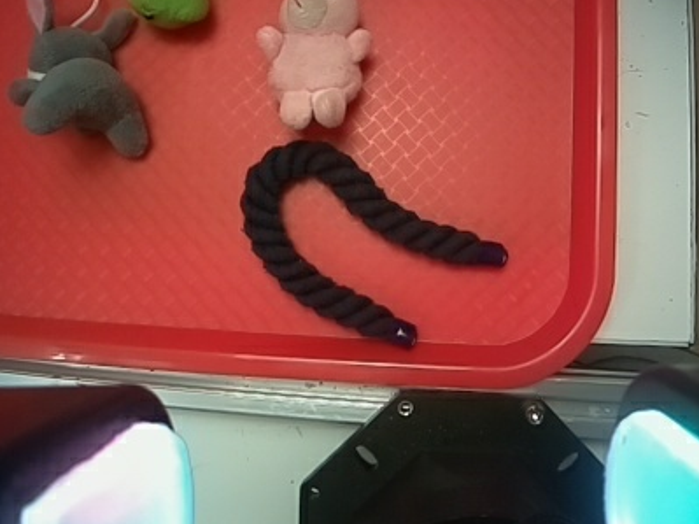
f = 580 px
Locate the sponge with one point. not in frame
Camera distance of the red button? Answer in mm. no red button in this image
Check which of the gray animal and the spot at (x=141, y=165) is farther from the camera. the spot at (x=141, y=165)
